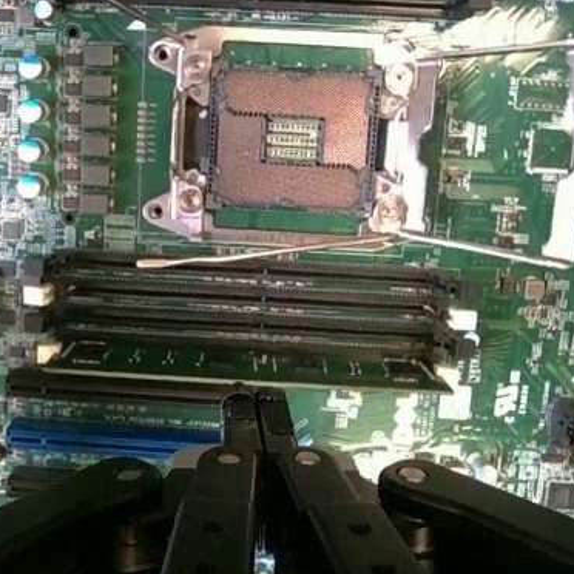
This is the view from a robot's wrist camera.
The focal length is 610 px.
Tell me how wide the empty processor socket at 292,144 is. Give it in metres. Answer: 0.057 metres
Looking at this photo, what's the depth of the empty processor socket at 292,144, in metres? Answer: 0.214 metres
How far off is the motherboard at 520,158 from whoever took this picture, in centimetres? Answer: 21.3 centimetres
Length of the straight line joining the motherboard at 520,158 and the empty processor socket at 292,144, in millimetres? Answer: 81 millimetres
